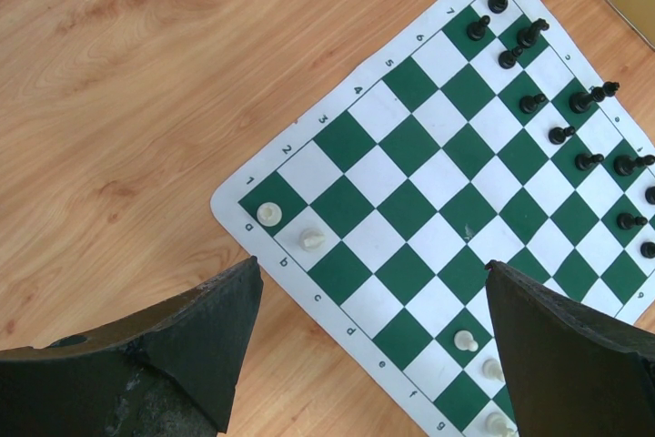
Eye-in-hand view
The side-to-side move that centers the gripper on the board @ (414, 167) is 3.1 cm to the right.
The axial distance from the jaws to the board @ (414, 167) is 15.8 cm.
